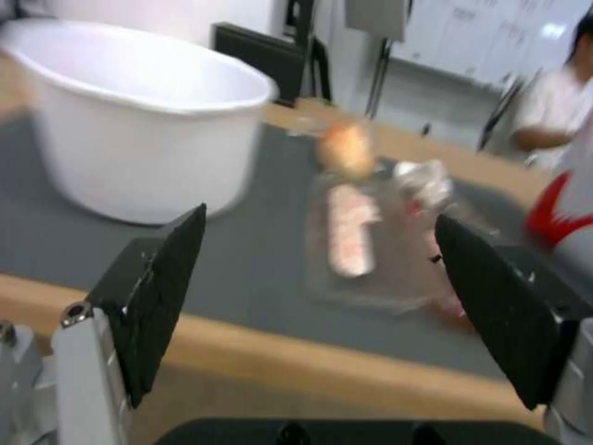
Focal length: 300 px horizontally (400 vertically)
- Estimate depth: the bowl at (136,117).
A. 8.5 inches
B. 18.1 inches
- A
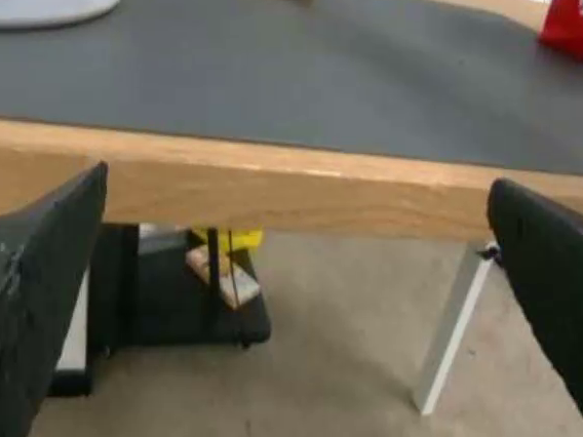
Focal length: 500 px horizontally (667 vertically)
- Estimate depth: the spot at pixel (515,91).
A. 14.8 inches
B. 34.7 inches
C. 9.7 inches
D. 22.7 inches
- A
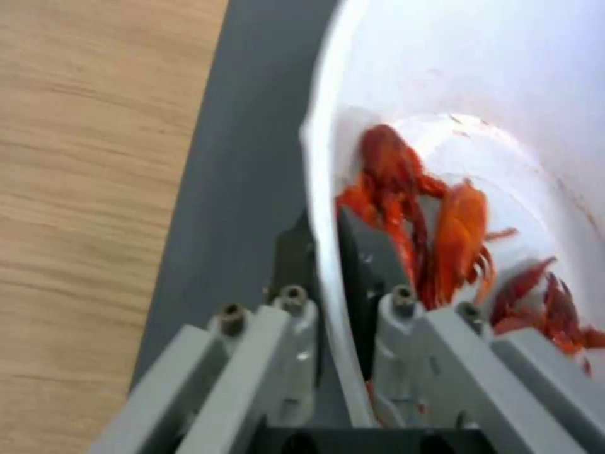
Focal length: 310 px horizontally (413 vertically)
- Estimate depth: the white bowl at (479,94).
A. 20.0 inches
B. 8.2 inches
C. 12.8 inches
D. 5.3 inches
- B
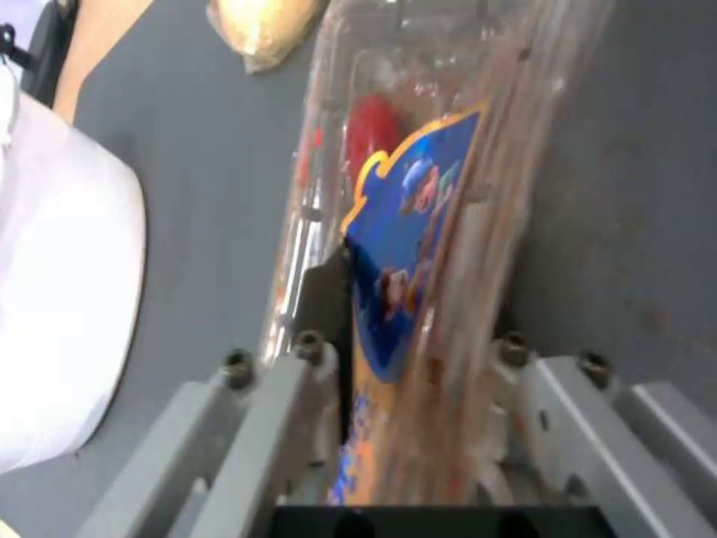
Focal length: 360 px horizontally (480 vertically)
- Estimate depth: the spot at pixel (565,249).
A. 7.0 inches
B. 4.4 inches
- B
